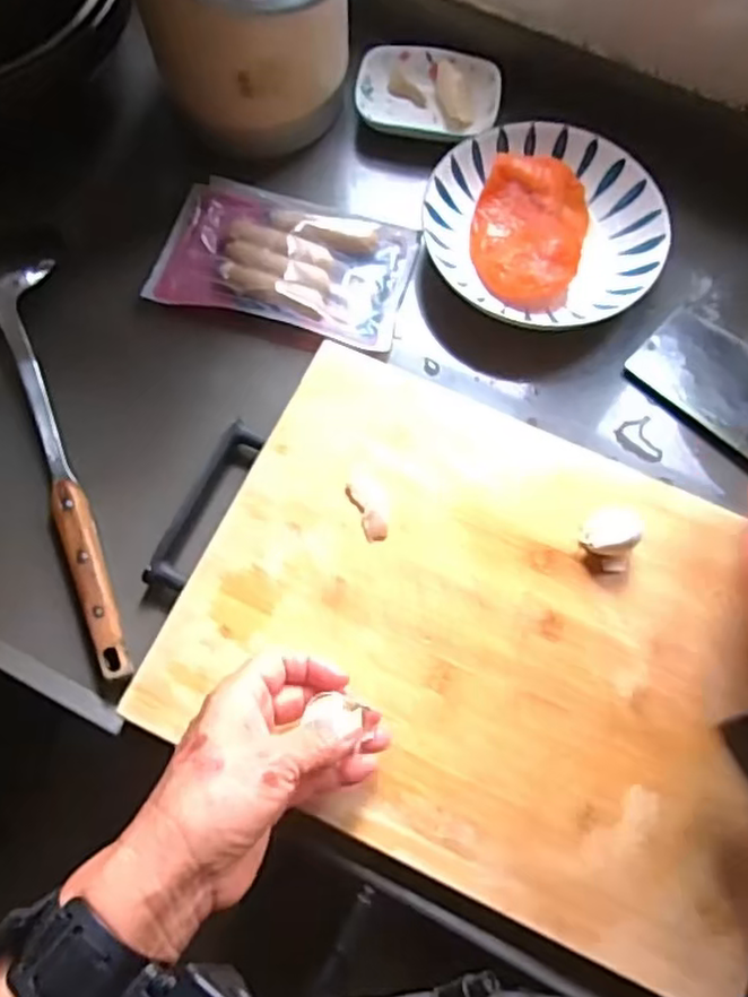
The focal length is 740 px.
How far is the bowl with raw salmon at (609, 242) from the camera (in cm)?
55.8
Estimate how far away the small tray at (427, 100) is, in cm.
60.5
